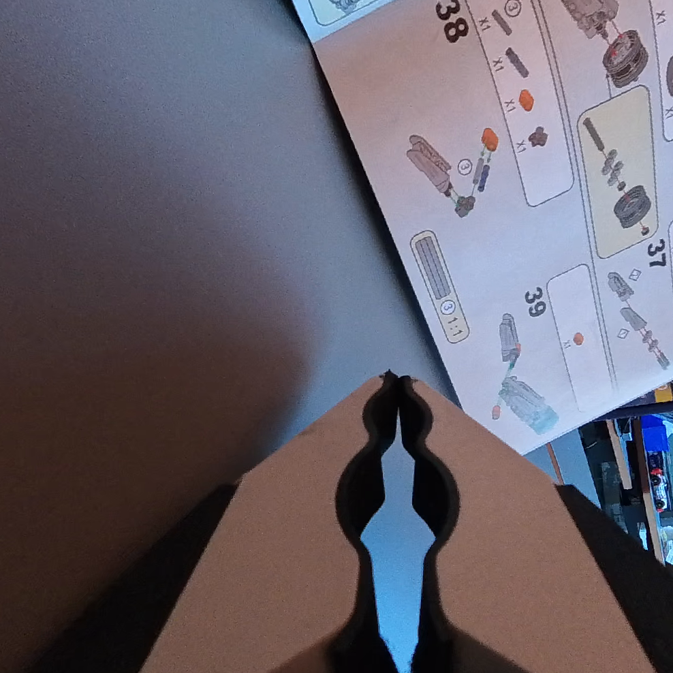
Q1. What depth does the camera see the spot at pixel 8,503 at in metres?
A1. 0.076 m

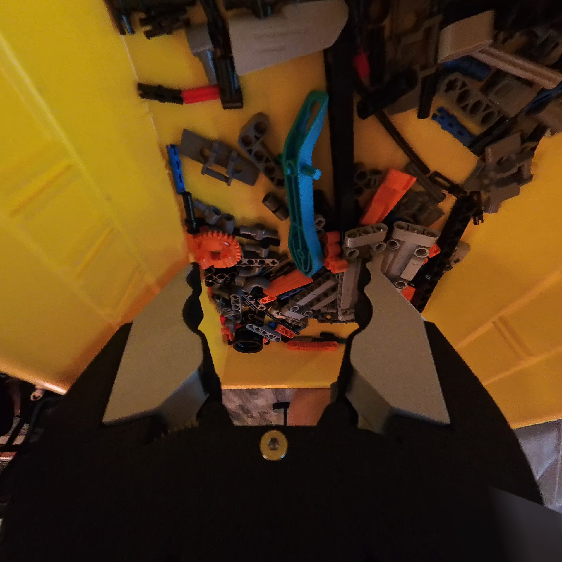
Q2. What depth does the camera see the spot at pixel 389,178 at in metres?
A2. 0.123 m

